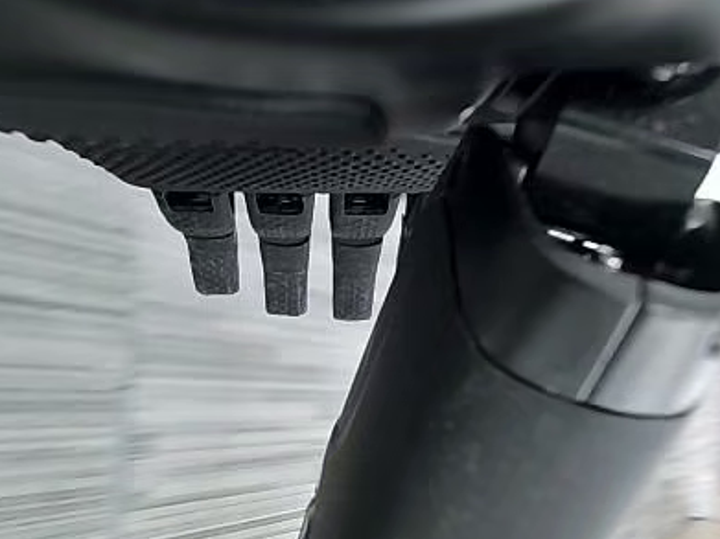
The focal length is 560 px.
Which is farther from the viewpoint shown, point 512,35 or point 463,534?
point 463,534

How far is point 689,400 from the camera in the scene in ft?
0.196

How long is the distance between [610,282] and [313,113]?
0.033m

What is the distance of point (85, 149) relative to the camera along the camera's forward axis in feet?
0.262

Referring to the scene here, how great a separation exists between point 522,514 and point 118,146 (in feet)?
0.228

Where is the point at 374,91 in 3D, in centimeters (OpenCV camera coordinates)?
(0.1, -1.7, 5.4)

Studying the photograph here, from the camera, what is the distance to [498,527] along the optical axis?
0.066 m

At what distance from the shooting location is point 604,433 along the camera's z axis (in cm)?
5.8

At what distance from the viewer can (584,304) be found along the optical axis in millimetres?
52

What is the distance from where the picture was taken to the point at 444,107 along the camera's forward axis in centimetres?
5.8

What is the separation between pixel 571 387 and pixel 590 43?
3.1cm

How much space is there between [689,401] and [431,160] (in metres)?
0.046

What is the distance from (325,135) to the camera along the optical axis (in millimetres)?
62

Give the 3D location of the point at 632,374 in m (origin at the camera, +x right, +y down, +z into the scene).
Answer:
(0.026, 0.010, 0.055)

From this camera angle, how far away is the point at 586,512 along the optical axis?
0.064 meters

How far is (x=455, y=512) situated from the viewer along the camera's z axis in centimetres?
6.6

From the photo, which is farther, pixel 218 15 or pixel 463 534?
pixel 463 534

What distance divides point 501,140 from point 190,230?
10.2 centimetres

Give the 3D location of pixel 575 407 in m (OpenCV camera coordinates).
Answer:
(0.022, 0.014, 0.057)
